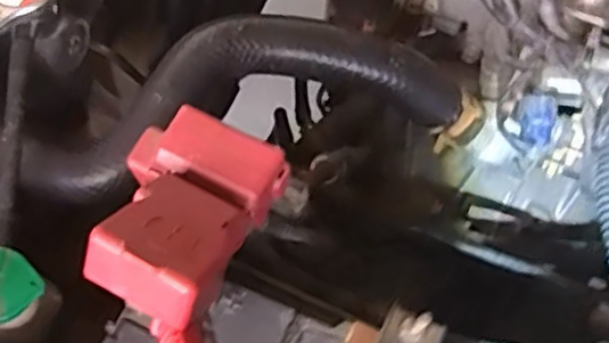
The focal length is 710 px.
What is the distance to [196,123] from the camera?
31.7 centimetres

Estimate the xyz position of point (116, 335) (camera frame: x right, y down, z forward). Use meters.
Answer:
(-0.086, 0.075, 0.316)

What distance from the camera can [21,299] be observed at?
363mm

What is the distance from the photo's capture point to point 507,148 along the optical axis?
1.649ft

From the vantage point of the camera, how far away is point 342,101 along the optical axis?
21.57 inches

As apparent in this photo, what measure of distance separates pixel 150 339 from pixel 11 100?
16.1cm

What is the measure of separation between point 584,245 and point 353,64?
0.264m

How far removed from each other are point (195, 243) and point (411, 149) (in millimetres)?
434

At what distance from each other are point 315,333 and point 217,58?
0.626 feet

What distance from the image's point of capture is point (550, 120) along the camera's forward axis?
0.446 metres

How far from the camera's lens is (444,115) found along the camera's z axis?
0.478 m

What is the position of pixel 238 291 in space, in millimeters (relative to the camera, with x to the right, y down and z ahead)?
(-31, 55, 323)

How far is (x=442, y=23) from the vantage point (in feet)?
1.892

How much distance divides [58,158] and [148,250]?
184mm

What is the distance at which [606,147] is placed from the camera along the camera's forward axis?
1.320 feet

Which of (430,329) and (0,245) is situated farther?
(0,245)

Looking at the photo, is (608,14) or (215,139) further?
(608,14)

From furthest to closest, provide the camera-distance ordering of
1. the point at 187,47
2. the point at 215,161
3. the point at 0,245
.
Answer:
1. the point at 187,47
2. the point at 0,245
3. the point at 215,161

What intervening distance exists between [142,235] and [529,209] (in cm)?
45.2

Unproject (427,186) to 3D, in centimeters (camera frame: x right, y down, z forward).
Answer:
(11.0, 1.4, 64.1)

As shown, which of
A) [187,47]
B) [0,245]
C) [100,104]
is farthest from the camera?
[100,104]

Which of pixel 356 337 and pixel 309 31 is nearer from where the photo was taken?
pixel 356 337

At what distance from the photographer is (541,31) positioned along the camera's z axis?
0.426m
